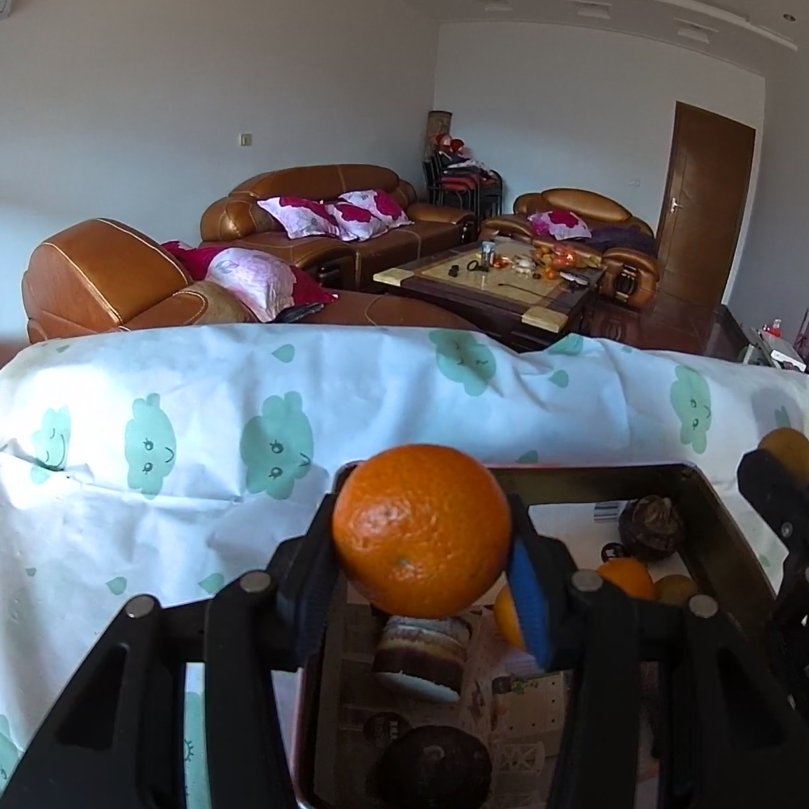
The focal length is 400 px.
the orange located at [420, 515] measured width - 44 mm
